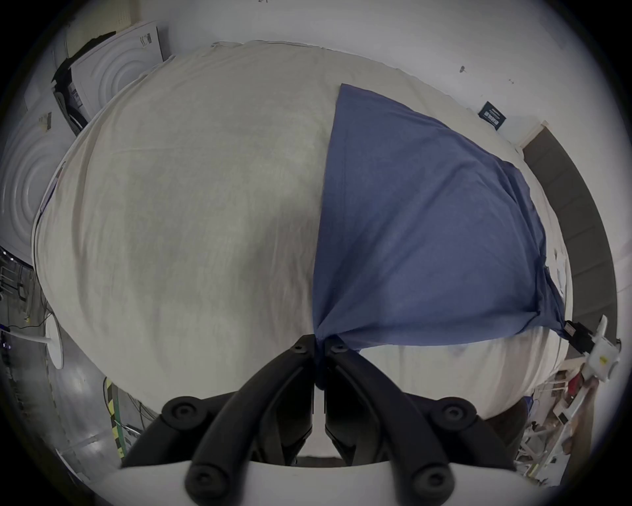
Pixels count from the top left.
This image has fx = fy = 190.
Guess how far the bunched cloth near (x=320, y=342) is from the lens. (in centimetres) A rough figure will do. ~10 cm
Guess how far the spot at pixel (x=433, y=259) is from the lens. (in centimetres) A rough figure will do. ~18 cm
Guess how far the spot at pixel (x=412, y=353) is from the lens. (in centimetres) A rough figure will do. ~15 cm
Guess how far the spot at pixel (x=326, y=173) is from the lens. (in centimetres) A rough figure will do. ~19 cm
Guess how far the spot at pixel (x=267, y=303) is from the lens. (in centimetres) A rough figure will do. ~14 cm
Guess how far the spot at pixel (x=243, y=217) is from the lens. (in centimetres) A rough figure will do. ~16 cm
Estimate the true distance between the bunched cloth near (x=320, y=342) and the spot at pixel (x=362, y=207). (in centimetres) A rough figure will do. ~13 cm
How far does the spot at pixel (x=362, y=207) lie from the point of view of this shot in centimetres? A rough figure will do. ~18 cm
